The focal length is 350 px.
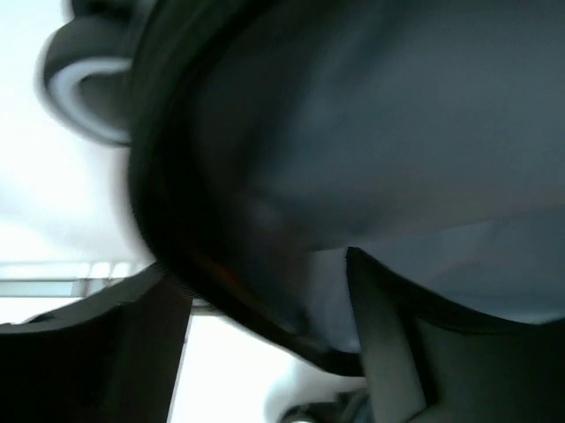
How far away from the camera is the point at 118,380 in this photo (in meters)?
0.078

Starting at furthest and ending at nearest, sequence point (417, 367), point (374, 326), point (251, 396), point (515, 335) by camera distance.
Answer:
point (251, 396)
point (374, 326)
point (417, 367)
point (515, 335)

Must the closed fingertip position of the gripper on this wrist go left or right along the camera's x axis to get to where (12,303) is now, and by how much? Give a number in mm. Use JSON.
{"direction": "left", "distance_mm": 355}

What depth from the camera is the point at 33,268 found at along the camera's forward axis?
0.470 meters

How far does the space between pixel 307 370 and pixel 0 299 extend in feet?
1.365

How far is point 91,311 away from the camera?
0.079 m

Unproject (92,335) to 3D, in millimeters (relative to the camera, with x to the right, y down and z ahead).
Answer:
(-38, 23, 67)

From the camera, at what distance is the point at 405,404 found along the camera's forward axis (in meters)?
0.079

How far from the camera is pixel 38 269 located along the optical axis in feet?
1.542

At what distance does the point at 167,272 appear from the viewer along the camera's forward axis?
0.372ft

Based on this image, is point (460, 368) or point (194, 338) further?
point (194, 338)

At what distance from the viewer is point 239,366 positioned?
430 mm

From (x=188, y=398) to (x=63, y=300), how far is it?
0.699 ft

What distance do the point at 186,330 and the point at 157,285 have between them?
3.7cm

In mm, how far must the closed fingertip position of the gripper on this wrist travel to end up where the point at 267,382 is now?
332

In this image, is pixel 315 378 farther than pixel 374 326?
Yes

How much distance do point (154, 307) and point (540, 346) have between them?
0.296 ft

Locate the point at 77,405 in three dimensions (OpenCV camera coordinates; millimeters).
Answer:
(-41, 37, 67)

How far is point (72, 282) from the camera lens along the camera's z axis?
1.546ft

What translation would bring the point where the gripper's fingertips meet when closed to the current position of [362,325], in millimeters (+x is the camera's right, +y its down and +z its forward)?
(32, 21, -32)

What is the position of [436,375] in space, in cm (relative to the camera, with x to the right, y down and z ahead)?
(2.8, 2.9, 6.2)

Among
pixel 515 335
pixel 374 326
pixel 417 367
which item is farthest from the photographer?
pixel 374 326

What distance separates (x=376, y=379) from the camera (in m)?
0.101

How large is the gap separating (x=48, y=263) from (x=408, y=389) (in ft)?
1.723

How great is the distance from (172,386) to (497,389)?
0.330ft

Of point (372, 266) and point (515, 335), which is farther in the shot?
point (372, 266)

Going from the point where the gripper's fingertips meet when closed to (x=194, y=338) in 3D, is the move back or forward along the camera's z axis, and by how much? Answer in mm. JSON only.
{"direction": "forward", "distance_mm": 292}
